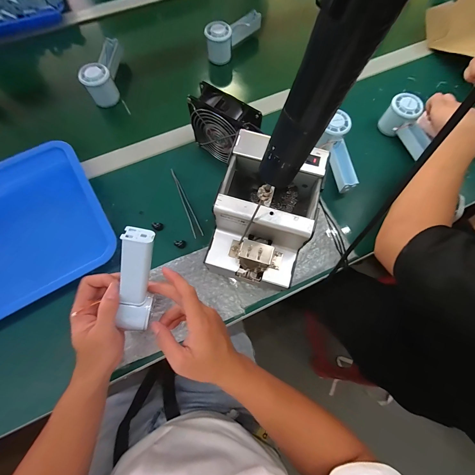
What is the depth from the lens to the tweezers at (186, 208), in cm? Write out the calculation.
Opposite edges: (172, 169), (196, 238)
Actual size parallel to the image plane ≈ 13.5 cm
Size in pixels = sqrt((196 - 172)^2 + (238 - 169)^2) = 73 px
Focal length ≈ 250 px
Depth = focal length * actual size / size in pixels = 250 * 13.5 / 73 = 46.2 cm
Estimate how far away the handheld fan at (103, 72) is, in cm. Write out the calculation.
Opposite edges: (106, 37), (103, 108)
Actual size parallel to the image plane ≈ 14.8 cm
Size in pixels = sqrt((106 - 103)^2 + (108 - 37)^2) = 71 px
Depth = focal length * actual size / size in pixels = 250 * 14.8 / 71 = 52.1 cm
